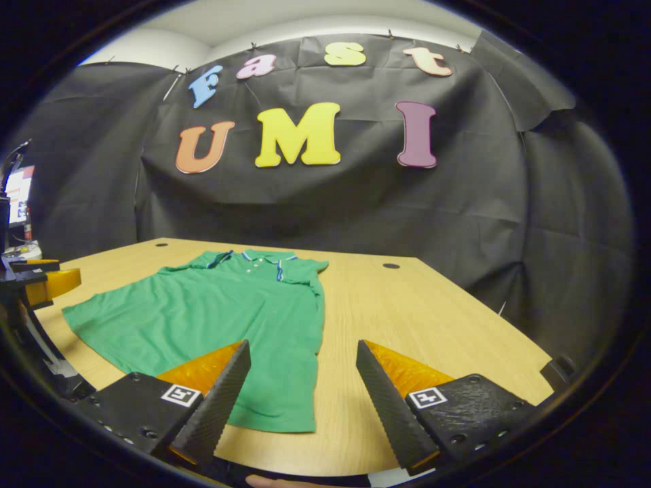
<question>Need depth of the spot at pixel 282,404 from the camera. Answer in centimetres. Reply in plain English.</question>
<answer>The camera is 15.5 cm from the spot at pixel 282,404.</answer>
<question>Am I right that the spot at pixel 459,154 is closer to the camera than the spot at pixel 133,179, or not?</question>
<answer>yes</answer>
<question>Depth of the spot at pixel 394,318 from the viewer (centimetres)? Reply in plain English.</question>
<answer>It's roughly 34.5 cm from the lens.</answer>
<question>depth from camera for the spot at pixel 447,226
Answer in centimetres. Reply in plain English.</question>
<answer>70.8 cm from the camera.</answer>
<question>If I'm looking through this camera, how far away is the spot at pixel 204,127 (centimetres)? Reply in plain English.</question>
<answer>Roughly 77.8 cm.</answer>
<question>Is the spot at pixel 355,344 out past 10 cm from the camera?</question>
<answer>yes</answer>
